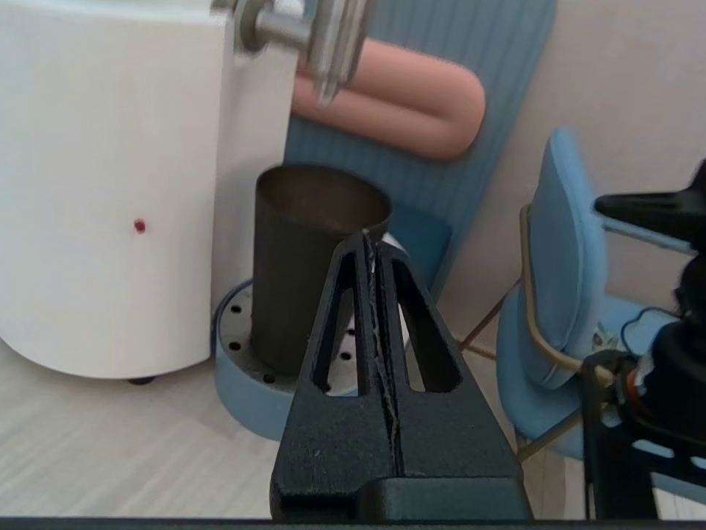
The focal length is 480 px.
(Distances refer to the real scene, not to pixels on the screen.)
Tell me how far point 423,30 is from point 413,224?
43.9cm

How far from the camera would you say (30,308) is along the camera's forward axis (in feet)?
0.92

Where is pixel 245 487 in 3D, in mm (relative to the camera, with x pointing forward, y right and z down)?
(283, -65, 134)

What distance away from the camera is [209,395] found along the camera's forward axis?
329mm

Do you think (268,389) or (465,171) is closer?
(268,389)

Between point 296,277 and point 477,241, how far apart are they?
3.676 ft

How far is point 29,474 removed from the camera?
262 mm

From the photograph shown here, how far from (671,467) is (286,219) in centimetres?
41.7

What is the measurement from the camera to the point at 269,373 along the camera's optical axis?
29.8 centimetres

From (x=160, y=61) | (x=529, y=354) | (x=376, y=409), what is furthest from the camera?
(x=529, y=354)

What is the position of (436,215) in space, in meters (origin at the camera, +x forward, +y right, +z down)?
(1.283, 0.218, -0.131)

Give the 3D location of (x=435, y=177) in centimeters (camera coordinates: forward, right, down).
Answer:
(123.4, 20.8, -22.1)

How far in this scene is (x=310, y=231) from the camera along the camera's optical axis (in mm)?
232

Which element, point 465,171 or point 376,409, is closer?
point 376,409

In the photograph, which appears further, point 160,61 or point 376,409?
point 160,61

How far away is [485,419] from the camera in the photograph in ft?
0.25

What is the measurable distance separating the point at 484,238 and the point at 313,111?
553 mm

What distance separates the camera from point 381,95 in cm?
112.2

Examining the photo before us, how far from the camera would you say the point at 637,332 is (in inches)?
43.61

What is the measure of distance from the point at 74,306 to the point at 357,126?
0.98m

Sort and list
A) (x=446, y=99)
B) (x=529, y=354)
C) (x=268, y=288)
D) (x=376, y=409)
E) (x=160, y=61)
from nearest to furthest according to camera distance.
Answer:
(x=376, y=409) → (x=160, y=61) → (x=268, y=288) → (x=529, y=354) → (x=446, y=99)

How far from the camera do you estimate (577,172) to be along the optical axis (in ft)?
2.53

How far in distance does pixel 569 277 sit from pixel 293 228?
57.7 cm
